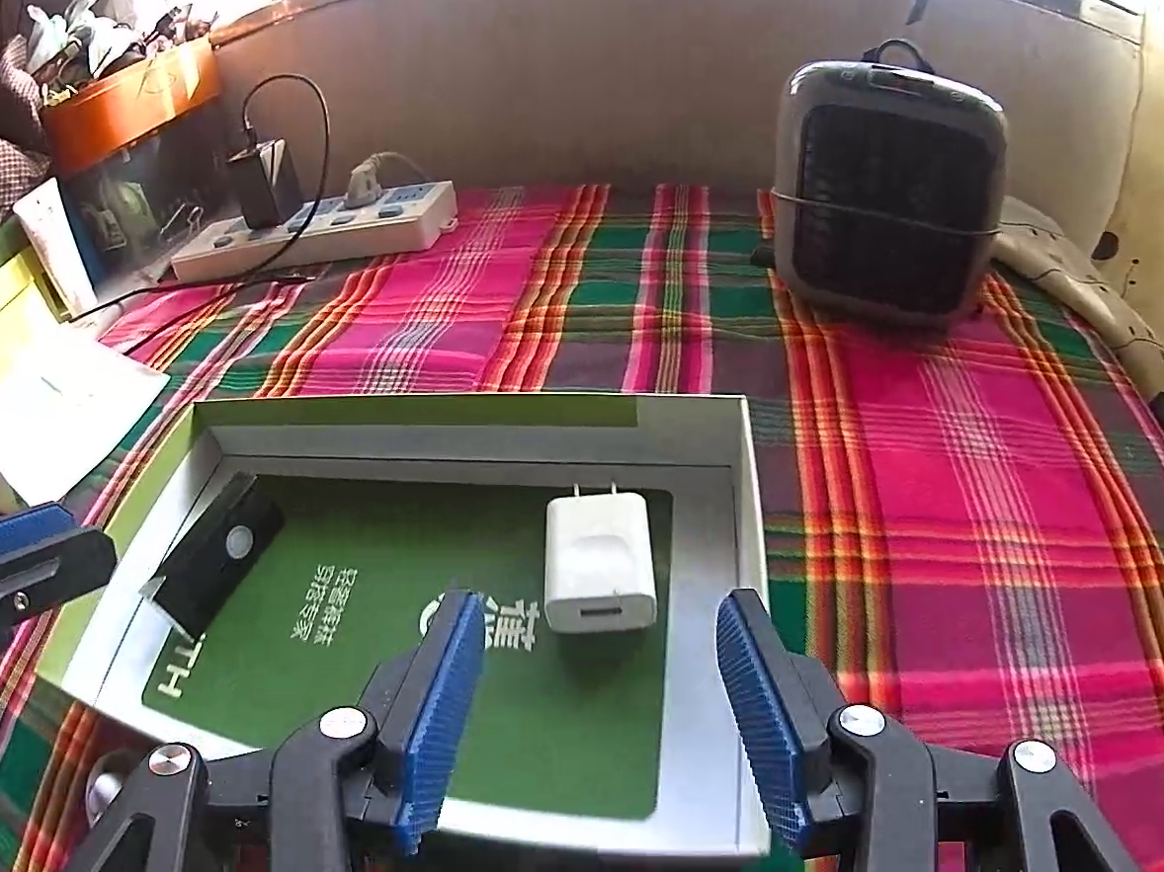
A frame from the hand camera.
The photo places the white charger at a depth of seven inches.
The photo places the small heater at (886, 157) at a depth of nine inches.
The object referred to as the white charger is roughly two inches long.
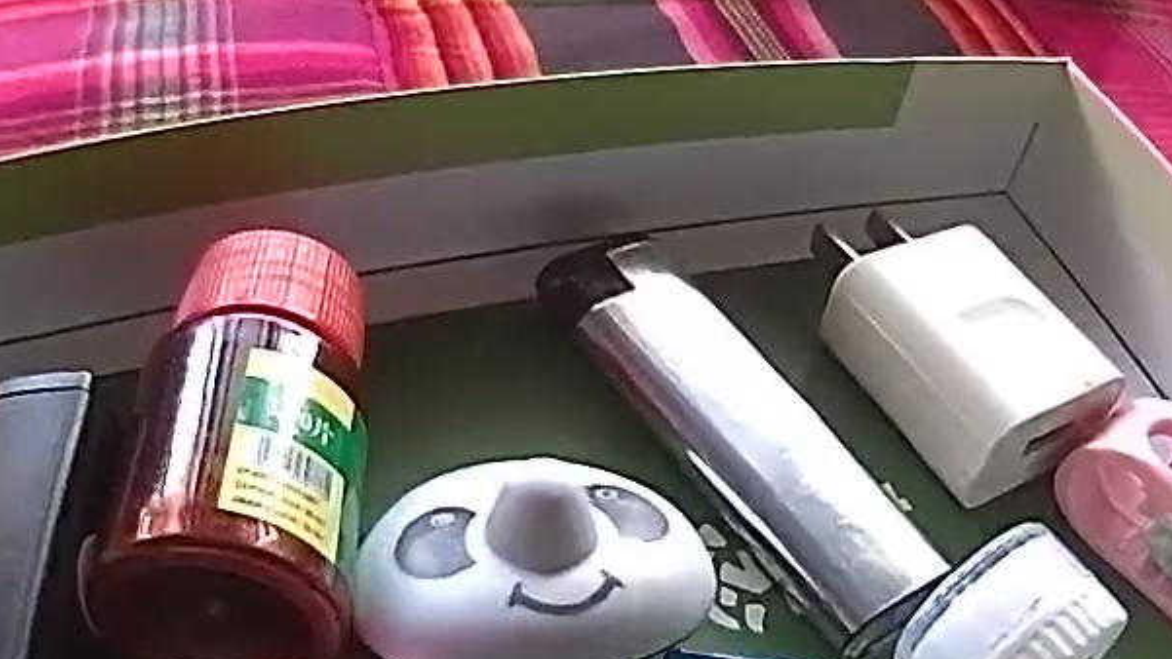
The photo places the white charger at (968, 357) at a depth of seven inches.
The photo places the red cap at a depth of six inches.
